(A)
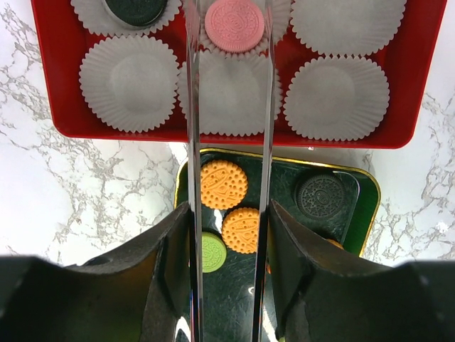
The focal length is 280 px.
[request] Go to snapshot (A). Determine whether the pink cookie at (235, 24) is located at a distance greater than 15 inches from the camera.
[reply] No
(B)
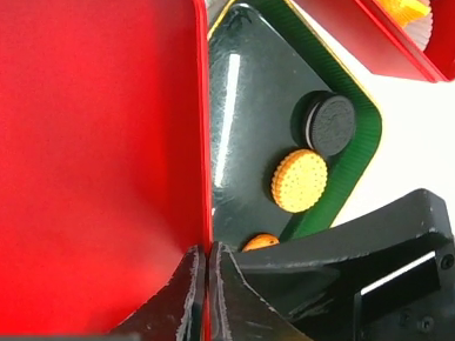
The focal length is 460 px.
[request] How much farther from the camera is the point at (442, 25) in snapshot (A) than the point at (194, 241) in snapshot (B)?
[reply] 3 inches
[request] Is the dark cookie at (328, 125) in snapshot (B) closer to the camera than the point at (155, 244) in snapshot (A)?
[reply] No
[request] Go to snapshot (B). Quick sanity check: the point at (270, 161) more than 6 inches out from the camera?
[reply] Yes
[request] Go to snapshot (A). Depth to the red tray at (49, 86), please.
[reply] 7 inches
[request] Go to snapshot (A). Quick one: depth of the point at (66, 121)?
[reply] 8 inches
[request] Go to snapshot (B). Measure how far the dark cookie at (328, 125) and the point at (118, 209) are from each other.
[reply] 9 inches
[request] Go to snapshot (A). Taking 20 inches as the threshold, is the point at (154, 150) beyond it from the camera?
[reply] No
